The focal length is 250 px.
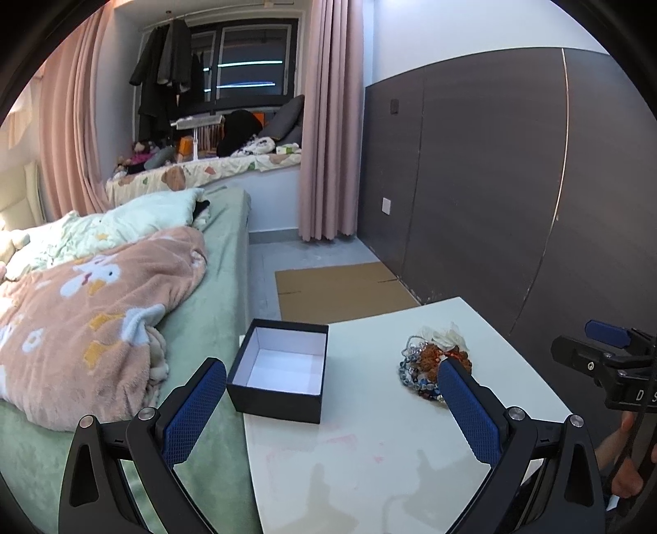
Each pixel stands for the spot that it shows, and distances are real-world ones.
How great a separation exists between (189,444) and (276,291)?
1.259 metres

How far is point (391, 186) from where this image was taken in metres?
1.359

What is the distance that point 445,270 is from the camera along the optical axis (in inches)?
40.20

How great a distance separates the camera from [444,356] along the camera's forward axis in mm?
328

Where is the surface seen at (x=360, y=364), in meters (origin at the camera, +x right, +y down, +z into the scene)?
(0.043, 0.112, 0.350)

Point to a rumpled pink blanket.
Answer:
[86, 312]

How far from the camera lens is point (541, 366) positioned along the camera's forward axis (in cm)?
55.4

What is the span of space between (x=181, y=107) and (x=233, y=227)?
214.8 cm

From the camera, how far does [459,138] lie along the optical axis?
78.1 centimetres

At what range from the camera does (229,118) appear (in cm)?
155.3

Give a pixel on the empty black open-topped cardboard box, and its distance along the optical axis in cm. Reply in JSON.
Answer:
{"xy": [283, 366], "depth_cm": 33.6}

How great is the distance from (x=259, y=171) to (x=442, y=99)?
48.22 inches

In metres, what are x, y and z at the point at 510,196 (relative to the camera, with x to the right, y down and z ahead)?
(0.580, -0.290, 0.628)

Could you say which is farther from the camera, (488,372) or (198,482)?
(488,372)

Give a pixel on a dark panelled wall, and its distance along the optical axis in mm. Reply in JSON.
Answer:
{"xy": [485, 185], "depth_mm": 723}

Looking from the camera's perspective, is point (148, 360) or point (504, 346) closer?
point (148, 360)

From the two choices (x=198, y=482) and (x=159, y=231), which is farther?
(x=159, y=231)

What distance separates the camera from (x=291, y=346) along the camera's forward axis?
35.2 centimetres

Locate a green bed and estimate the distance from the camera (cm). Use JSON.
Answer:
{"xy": [214, 304], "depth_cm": 46.0}

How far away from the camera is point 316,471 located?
0.694ft

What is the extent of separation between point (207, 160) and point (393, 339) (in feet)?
5.489
